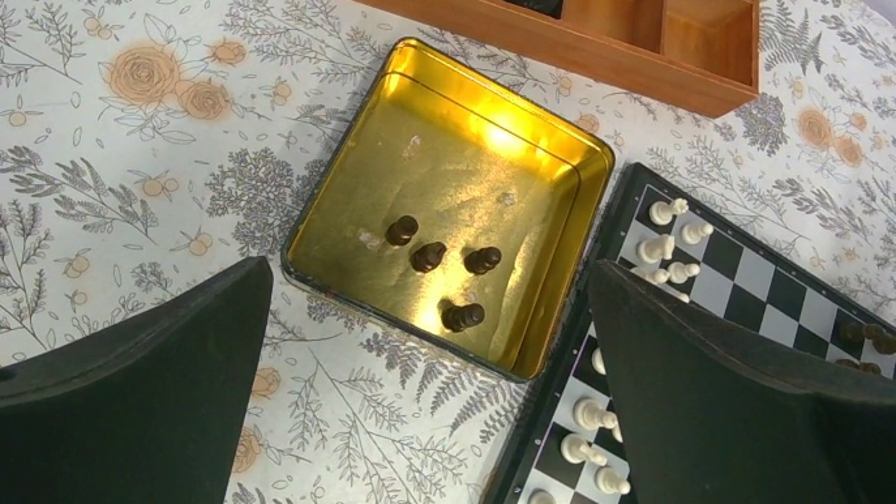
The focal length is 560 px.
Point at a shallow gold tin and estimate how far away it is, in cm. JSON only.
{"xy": [455, 157], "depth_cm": 40.6}
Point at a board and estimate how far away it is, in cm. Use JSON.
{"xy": [750, 287], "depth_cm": 43.0}
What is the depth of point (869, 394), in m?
0.06
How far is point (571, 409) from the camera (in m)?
0.37
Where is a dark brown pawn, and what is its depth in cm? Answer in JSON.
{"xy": [481, 261], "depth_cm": 36.2}
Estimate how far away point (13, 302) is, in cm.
31.5
